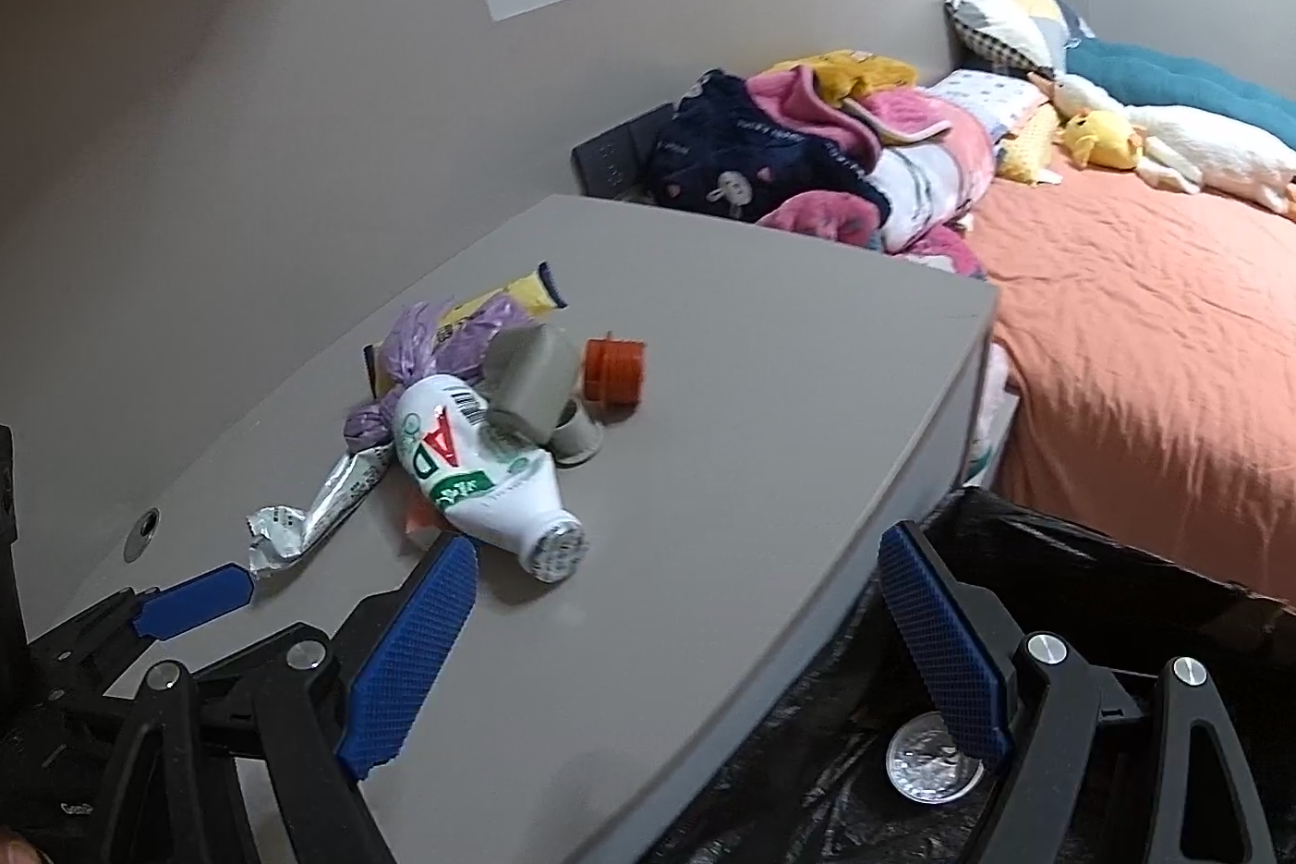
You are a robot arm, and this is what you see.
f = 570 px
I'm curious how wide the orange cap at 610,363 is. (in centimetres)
Roughly 3.1 cm.

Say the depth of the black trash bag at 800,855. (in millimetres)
About 312 mm.

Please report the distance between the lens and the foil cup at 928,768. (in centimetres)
Around 33.6 cm.

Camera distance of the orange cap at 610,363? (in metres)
It's 0.297 m away.

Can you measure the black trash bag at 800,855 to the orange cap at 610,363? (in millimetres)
About 390 mm.

